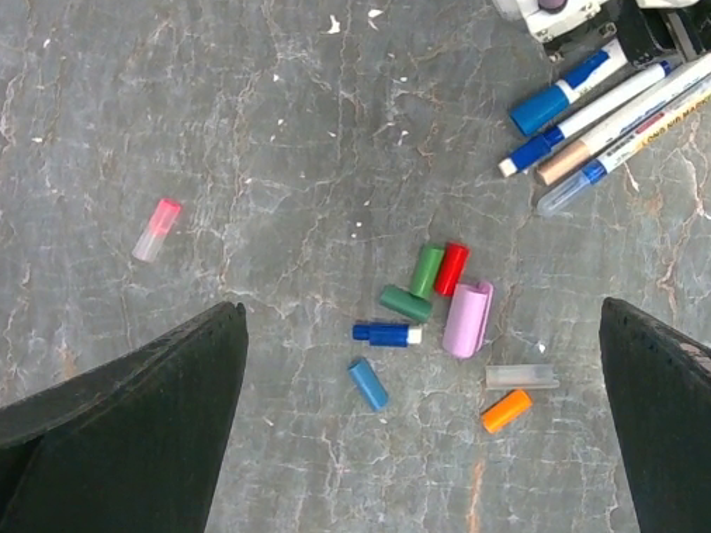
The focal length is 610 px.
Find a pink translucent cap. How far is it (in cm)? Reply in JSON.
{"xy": [167, 210], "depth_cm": 36.5}
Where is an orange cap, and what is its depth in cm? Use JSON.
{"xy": [512, 407], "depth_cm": 36.0}
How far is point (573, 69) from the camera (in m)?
0.343
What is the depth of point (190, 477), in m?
0.113
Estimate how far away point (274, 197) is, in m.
0.367
